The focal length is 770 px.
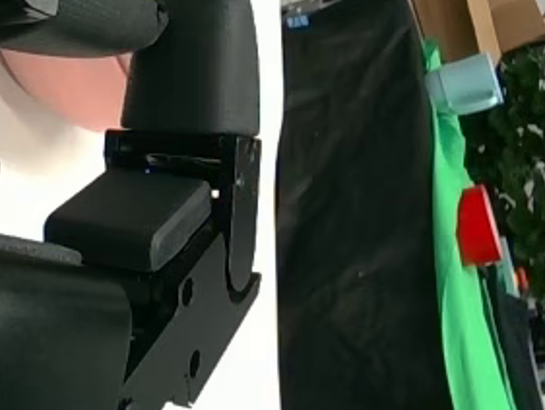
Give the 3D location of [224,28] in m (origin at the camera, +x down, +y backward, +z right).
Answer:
(-0.031, -0.131, -0.008)

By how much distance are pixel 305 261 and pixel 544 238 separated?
8.931 feet

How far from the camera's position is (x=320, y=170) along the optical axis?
3.300ft

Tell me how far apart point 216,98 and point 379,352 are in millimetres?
781

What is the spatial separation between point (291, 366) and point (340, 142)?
29.8 cm

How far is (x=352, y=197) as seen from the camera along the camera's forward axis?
979mm

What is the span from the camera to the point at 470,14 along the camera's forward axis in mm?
1921

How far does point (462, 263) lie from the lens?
0.988 metres

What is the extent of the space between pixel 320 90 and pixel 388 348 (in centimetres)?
36.5

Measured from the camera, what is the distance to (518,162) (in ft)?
11.567

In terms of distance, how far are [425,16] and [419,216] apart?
45.26 inches

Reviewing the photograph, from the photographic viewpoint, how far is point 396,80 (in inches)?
41.43

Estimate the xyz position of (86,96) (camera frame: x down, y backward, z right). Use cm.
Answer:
(-3.8, -26.5, -6.6)

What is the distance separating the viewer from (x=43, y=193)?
11.29 inches

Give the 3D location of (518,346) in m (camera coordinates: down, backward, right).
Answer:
(0.210, -1.262, 0.366)

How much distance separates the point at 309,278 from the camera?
933mm

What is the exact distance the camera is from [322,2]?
116.1 cm
